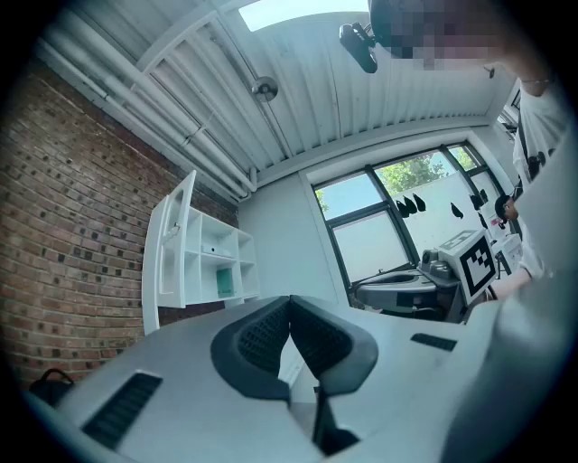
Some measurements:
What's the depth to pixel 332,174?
6.7 feet
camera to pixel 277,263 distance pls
5.6 feet
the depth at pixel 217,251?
3.4 feet
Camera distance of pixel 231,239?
4.5 feet
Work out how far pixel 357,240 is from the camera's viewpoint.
5.7 feet
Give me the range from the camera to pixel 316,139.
6.0 feet
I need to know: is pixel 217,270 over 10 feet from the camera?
no
